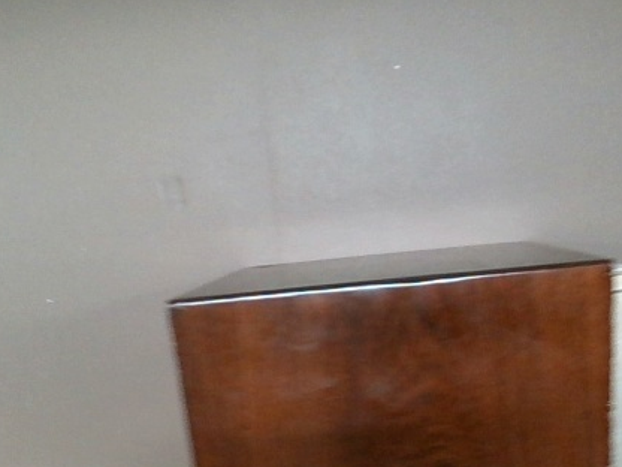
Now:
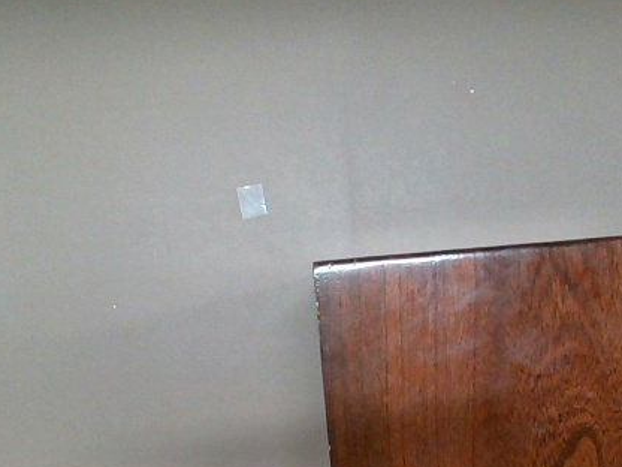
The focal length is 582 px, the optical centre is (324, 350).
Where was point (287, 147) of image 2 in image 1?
[205, 135]
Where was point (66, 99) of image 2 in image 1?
out of view
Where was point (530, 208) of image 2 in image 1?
[461, 194]
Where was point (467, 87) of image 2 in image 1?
[392, 62]
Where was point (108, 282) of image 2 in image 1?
[41, 276]
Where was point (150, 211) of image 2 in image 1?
[74, 206]
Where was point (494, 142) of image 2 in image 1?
[422, 123]
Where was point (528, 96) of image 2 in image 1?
[460, 69]
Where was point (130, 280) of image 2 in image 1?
[62, 275]
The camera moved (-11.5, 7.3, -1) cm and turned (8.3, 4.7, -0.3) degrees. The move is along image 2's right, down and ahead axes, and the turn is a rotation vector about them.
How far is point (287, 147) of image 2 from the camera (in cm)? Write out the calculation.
Same point in image 1: (205, 135)
Lens distortion: small
With the camera's turn undone = (205, 135) rotated by (-8.3, -4.7, 0.3) degrees = (161, 223)
Parallax in x = 161 - 287 = -126 px
Pixels from centre = 161 - 324 = -163 px
Depth = (focal length * move right - pixels from centre * move ahead) / parallax = (582 * (-11.5) - (-163) * (-1)) / (-126) = (-6693 - 163) / (-126) = -6856 / (-126) = 54.4 cm
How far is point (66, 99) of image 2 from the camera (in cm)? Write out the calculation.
Same point in image 1: out of view, so can't triangulate
Estimated depth ~ 53.8 cm
